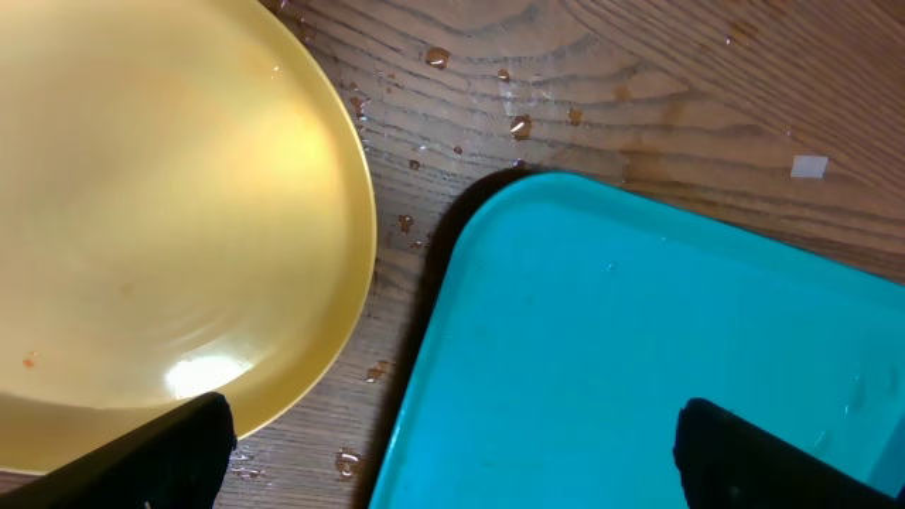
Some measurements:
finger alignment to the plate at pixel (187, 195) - 10.1 centimeters to the left, 1.6 centimeters up
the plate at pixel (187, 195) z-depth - 17.4 centimeters
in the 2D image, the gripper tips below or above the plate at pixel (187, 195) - below
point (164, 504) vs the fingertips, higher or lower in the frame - lower
